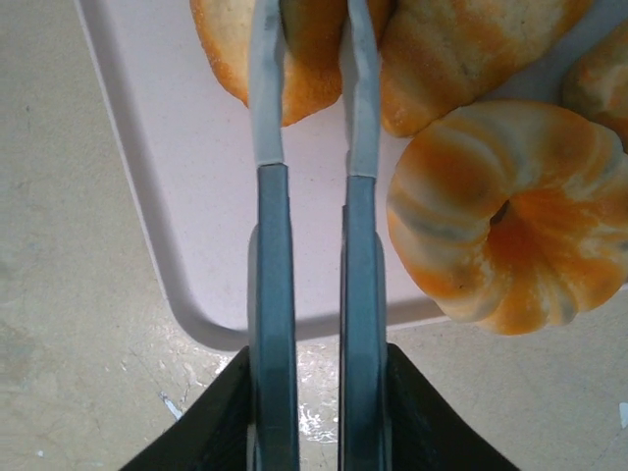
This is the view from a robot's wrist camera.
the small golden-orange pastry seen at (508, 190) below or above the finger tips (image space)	above
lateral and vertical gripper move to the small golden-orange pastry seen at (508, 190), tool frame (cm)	right by 6, up by 3
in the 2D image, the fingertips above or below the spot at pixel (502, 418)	above
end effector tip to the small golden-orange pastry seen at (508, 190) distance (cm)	8
